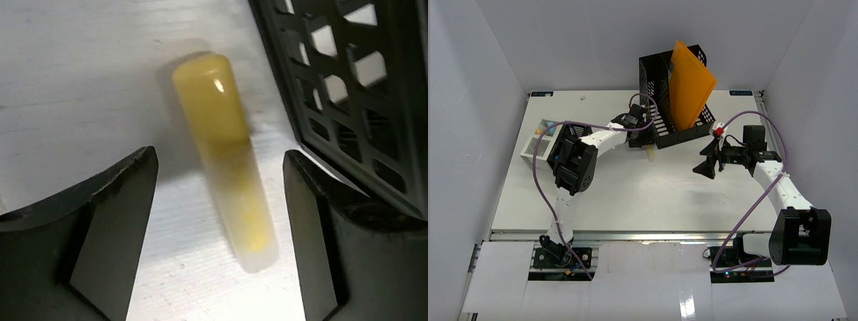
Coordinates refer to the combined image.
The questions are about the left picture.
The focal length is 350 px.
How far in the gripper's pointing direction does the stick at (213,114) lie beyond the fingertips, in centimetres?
0.7 cm
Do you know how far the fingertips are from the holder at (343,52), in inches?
2.8 in
